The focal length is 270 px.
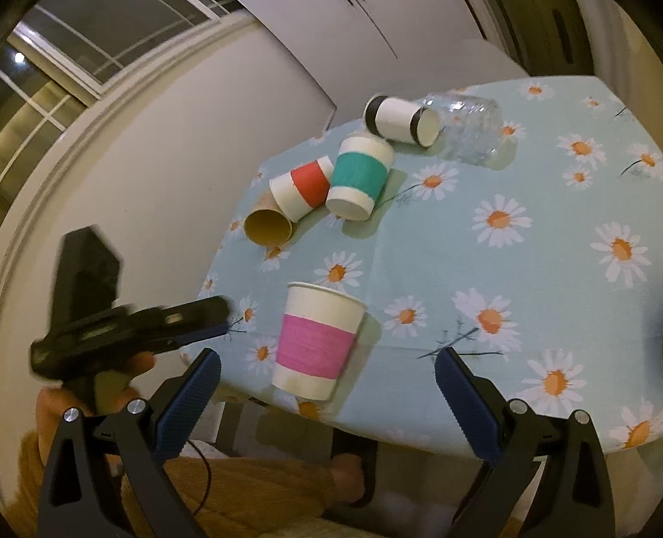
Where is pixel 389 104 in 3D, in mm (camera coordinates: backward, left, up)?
(-310, -81, 227)

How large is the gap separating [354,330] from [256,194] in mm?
435

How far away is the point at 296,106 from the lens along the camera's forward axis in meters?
1.236

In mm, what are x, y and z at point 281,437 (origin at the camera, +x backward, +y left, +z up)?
(-692, 153, -521)

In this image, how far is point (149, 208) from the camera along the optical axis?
2.174ft

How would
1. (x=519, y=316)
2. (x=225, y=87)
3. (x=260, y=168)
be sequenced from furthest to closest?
(x=225, y=87) → (x=260, y=168) → (x=519, y=316)

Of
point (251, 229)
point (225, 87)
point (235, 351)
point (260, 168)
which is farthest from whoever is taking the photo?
point (225, 87)

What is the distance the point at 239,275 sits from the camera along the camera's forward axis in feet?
1.419

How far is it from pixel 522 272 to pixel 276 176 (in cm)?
50.2

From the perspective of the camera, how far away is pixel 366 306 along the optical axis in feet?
0.850

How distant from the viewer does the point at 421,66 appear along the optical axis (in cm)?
108.9

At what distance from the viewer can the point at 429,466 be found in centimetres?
44.2

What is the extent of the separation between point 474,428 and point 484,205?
22.8 cm

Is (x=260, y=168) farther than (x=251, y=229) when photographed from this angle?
Yes

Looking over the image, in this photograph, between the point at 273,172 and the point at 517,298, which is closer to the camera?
the point at 517,298

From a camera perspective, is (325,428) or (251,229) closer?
(251,229)

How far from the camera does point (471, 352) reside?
0.179 m

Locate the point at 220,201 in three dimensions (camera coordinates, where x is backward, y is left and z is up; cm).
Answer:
(-87.6, 39.7, 24.3)

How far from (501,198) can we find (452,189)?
5.9cm

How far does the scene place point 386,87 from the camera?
4.208 ft

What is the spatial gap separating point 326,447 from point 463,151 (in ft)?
2.397

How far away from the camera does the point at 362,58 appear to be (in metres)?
1.136

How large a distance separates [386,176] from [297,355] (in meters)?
0.230
